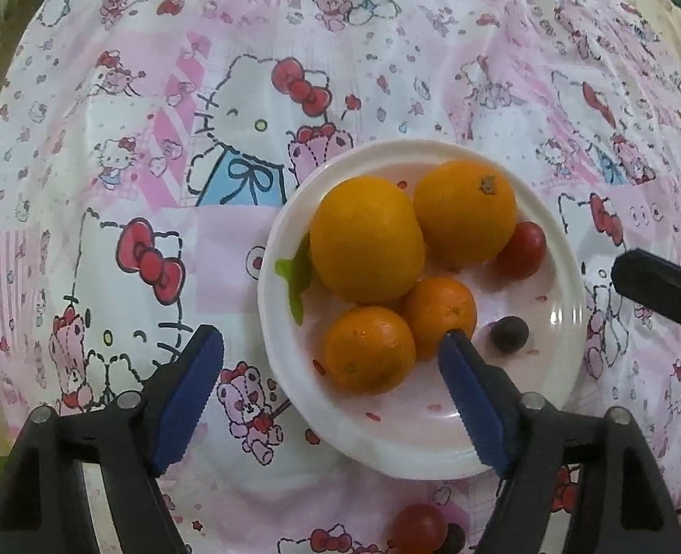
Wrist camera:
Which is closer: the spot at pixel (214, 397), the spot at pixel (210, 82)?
spot at pixel (214, 397)
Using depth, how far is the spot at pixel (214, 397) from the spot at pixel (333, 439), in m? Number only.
0.061
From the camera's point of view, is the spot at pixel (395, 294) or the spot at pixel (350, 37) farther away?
spot at pixel (350, 37)
